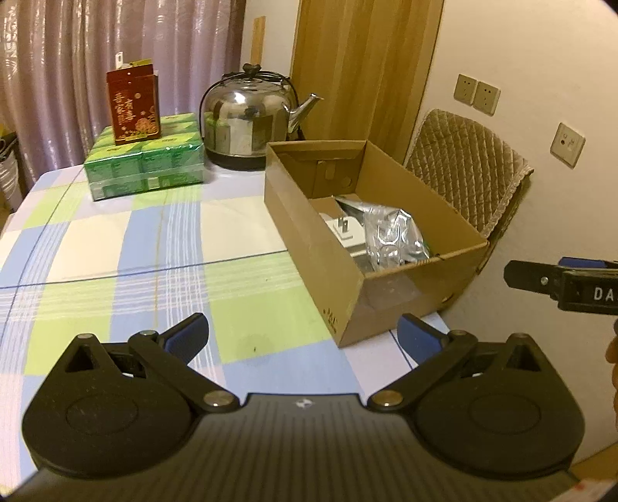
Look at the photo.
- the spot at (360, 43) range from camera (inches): 26.6
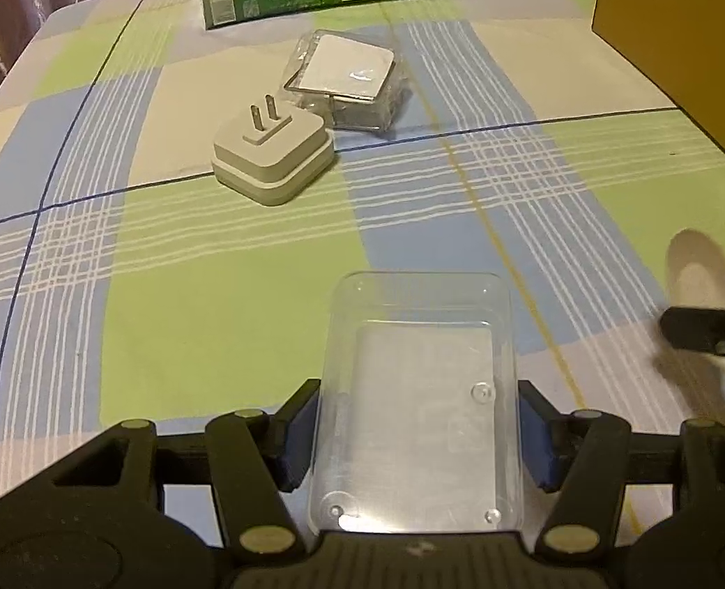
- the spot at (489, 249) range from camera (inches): 10.6
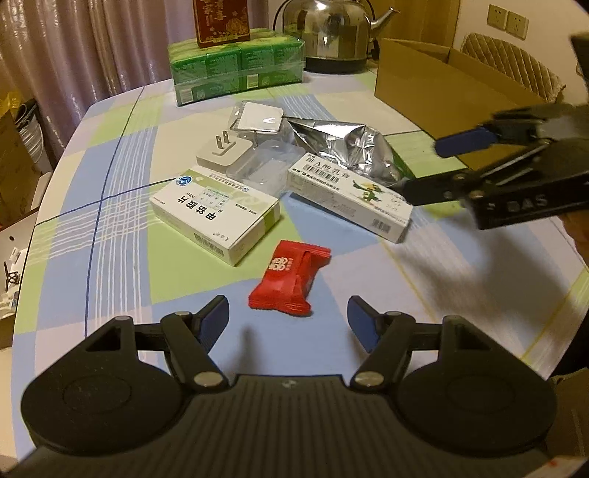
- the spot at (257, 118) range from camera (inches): 13.4
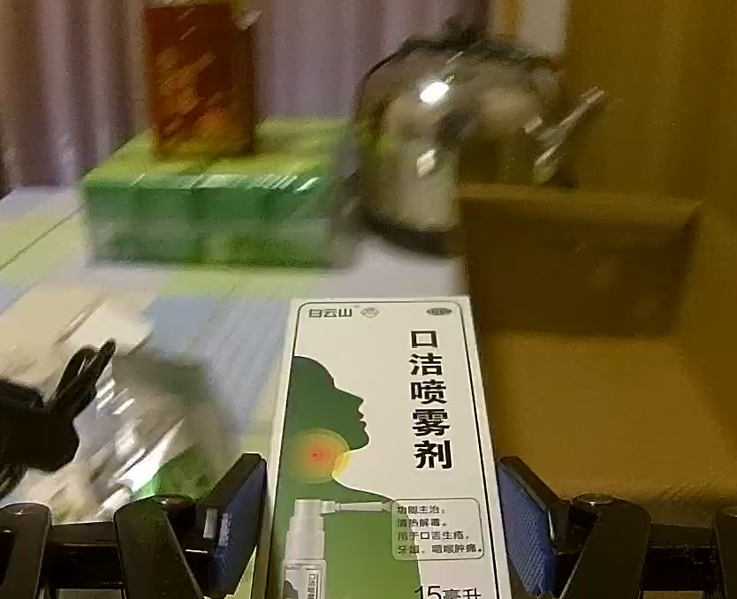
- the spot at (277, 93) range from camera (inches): 63.9
